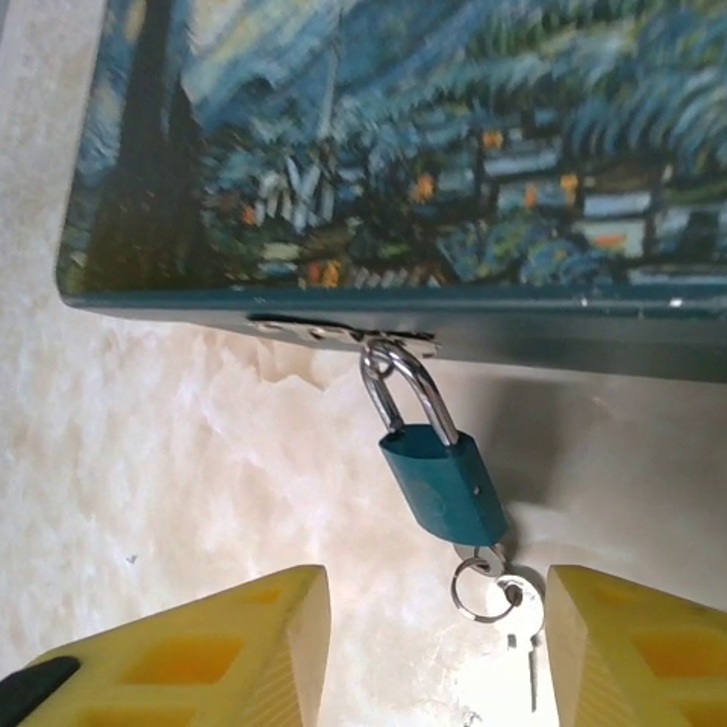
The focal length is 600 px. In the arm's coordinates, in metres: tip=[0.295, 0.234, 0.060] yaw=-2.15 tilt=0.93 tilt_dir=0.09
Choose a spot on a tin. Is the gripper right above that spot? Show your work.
Tin: at (556, 167)
Spot straight below the gripper: (580, 570)
Offset right in the picture ≈ 0.038 m (as if seen from straight overhead; perspective puts the point's pixel left of the landing spot)
Offset up in the picture ≈ 0.046 m
Picture right, in the arm's axes = (cos(yaw), sin(yaw)) = (cos(-2.15), sin(-2.15)) = (-0.547, -0.837)
Picture up, in the arm's axes = (-sin(yaw), cos(yaw)) = (0.837, -0.547)
Move = offset right × picture right + offset up × picture up = 0.038 × (-0.547, -0.837) + 0.046 × (0.837, -0.547) = (0.018, -0.057) m
Target = tip + move = (0.295, 0.234) + (0.018, -0.057) = (0.313, 0.177) m
Distance to move = √(0.018² + (-0.057)²) = 0.060 m
Lined up (within 0.02 m)? 0.060 ≥ 0.02, so no
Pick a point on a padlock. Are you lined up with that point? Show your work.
Padlock: at (443, 482)
Spot straight below the gripper: (580, 570)
Offset right in the picture ≈ -0.015 m
Offset up in the picture ≈ 0.019 m
Picture right, in the arm's axes = (cos(yaw), sin(yaw)) = (cos(-2.15), sin(-2.15)) = (-0.547, -0.837)
Picture up, in the arm's axes = (-sin(yaw), cos(yaw)) = (0.837, -0.547)
Move = offset right × picture right + offset up × picture up = -0.015 × (-0.547, -0.837) + 0.019 × (0.837, -0.547) = (0.024, 0.002) m
Target = tip + move = (0.295, 0.234) + (0.024, 0.002) = (0.319, 0.236) m
Distance to move = √(0.024² + 0.002²) = 0.024 m
Lined up (within 0.02 m)? 0.024 ≥ 0.02, so no
